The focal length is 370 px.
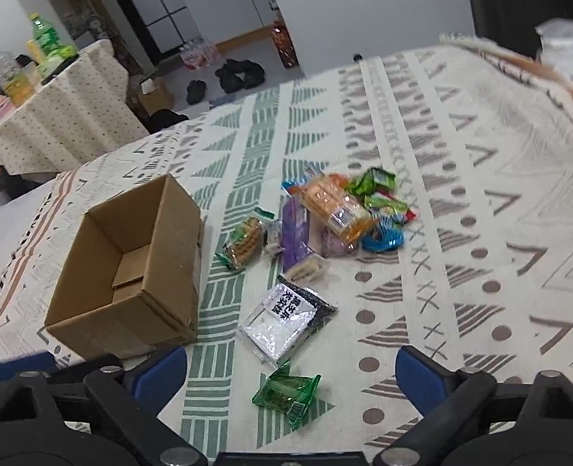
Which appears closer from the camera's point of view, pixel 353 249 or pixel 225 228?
pixel 353 249

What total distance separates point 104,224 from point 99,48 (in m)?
0.89

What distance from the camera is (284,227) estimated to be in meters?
0.43

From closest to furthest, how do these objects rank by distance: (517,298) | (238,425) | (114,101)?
(517,298) → (238,425) → (114,101)

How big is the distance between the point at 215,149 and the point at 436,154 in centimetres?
40.4

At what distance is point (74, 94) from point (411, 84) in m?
0.94

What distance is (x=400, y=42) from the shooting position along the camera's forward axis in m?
1.51

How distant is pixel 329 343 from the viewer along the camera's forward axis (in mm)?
333

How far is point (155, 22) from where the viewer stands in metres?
2.94

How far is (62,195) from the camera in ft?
2.82

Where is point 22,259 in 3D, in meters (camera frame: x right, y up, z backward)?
(-0.616, -0.052, -0.717)

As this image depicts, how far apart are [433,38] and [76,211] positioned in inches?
63.00

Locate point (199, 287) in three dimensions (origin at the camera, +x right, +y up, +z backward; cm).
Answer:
(-10.4, -6.5, -44.2)

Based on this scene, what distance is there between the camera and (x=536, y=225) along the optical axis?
323 millimetres

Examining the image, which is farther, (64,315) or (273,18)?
(273,18)

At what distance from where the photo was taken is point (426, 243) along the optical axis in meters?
0.37

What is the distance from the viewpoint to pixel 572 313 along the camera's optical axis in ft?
0.82

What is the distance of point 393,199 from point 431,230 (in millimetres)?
62

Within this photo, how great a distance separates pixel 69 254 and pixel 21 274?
396 mm

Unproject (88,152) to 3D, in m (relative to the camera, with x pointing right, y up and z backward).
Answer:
(-0.633, 0.266, -1.067)

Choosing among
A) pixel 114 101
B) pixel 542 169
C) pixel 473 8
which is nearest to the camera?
pixel 542 169

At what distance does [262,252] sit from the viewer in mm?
414

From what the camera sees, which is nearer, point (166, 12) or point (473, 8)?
point (473, 8)
